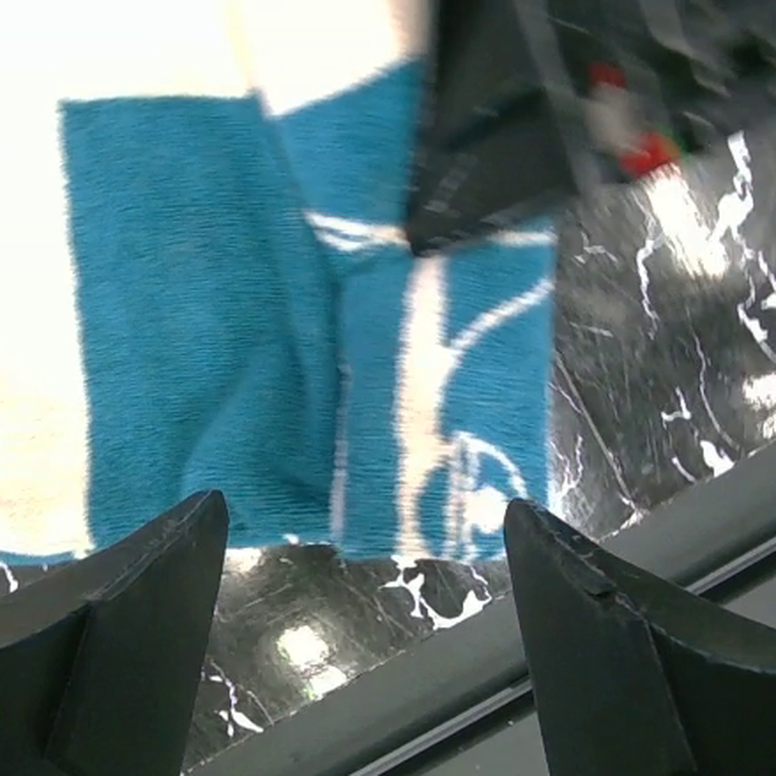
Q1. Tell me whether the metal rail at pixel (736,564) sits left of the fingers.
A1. no

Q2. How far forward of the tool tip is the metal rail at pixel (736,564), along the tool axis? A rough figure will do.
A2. 4 cm

